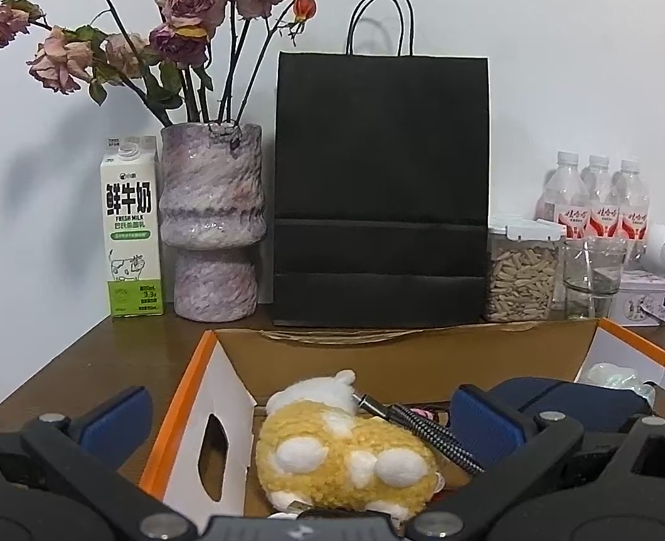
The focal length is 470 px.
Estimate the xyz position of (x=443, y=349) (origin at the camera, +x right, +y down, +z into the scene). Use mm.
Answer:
(86, 61, 351)

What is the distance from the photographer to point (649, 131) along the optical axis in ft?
2.049

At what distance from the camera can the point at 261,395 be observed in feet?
1.130

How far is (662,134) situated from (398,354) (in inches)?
25.64

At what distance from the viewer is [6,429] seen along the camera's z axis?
29.0 cm

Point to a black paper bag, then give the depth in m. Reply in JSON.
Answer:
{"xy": [382, 192], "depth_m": 0.537}

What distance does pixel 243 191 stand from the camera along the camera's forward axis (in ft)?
1.761

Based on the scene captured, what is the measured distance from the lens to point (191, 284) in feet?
1.837

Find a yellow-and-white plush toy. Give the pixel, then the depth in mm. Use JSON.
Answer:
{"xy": [343, 449], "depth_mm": 228}

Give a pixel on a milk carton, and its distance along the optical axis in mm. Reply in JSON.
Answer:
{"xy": [131, 243], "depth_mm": 556}

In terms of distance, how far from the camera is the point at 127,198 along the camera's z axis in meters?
0.544

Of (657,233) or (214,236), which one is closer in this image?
(214,236)

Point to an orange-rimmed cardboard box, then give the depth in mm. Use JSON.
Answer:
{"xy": [180, 418], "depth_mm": 213}

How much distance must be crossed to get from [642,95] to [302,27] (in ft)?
1.921

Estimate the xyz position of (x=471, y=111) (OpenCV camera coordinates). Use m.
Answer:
(0.164, -0.185, 0.510)

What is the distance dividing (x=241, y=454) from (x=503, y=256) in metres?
0.412

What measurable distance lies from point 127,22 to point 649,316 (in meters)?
0.865

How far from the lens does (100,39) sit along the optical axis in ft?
1.545

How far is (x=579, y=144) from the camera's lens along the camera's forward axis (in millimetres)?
631

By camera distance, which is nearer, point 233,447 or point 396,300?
point 233,447

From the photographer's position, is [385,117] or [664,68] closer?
[385,117]
